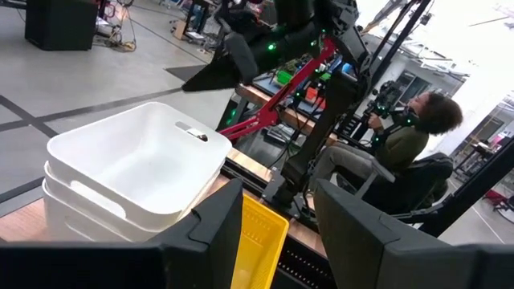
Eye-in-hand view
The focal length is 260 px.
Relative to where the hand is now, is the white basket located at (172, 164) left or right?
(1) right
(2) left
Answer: (2) left
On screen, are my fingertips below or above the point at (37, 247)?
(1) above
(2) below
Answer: (1) above
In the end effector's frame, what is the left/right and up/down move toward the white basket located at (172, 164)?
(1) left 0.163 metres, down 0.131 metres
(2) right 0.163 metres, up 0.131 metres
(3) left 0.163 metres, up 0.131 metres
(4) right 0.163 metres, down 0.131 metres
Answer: (1) left 0.163 metres, down 0.131 metres
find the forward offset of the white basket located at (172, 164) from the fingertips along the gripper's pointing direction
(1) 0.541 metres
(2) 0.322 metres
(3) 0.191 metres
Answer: (2) 0.322 metres
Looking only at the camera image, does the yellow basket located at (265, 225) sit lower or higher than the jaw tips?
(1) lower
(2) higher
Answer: (1) lower
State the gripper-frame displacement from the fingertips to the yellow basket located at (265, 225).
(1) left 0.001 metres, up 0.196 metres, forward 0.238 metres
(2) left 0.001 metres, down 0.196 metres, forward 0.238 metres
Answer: (2) left 0.001 metres, down 0.196 metres, forward 0.238 metres
